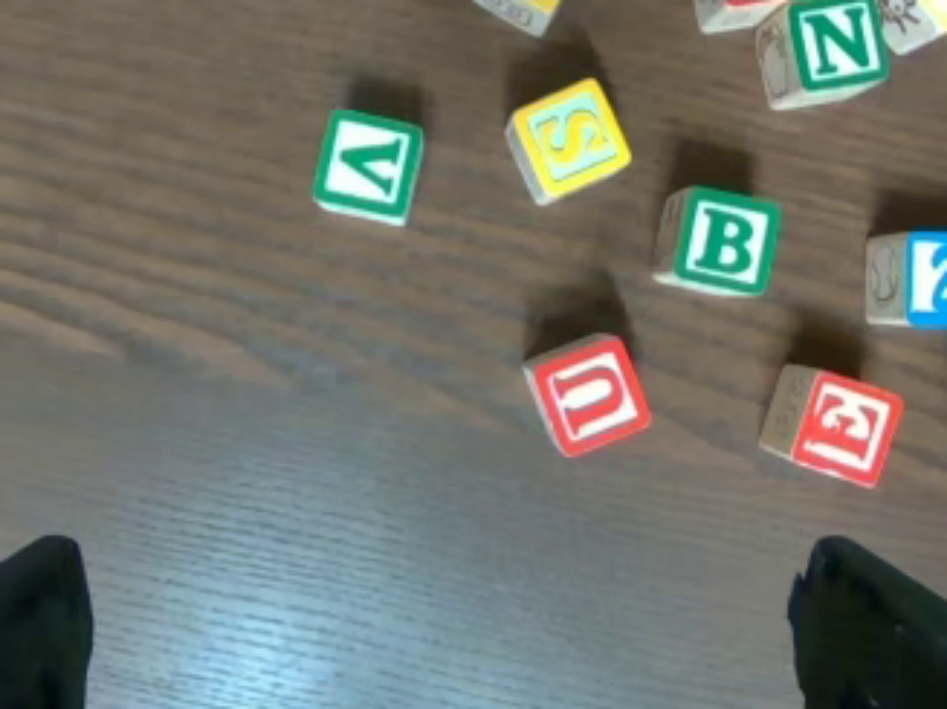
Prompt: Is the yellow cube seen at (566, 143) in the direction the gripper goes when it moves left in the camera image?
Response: No.

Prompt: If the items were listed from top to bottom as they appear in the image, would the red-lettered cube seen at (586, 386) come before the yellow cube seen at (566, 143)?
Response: No.

